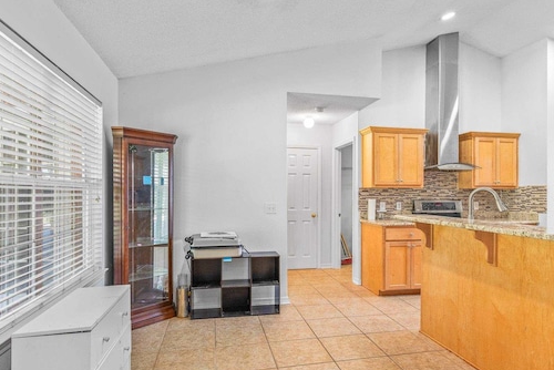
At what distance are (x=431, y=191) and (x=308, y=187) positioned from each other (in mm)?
1938

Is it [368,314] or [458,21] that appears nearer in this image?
[368,314]

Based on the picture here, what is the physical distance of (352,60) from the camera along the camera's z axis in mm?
4348

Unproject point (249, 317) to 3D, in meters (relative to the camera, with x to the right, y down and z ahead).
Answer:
(-0.27, 1.36, 3.74)

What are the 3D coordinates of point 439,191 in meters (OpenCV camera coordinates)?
(2.38, 0.09, 5.31)

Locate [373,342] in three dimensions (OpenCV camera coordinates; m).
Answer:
(0.82, 1.34, 3.05)

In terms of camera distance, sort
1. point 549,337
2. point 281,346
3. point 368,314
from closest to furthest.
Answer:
point 549,337 → point 281,346 → point 368,314

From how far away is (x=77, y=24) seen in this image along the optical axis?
266 cm

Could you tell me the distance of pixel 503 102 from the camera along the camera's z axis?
5.50 m

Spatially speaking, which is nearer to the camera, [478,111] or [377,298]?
[377,298]

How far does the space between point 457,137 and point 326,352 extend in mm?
3564

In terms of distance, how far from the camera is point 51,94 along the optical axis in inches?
94.9

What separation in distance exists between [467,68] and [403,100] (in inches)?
47.6

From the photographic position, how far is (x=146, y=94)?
154 inches

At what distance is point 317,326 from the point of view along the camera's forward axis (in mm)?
3457

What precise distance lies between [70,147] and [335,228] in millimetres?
4343

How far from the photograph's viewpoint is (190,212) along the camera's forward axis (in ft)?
13.0

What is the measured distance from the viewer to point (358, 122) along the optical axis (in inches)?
201

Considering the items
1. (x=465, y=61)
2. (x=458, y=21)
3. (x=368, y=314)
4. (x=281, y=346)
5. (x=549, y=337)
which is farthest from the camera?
(x=465, y=61)

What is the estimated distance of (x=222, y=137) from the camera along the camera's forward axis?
159 inches

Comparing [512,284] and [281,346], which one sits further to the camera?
[281,346]

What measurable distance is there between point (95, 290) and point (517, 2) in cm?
528

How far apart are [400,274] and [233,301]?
2.09 m
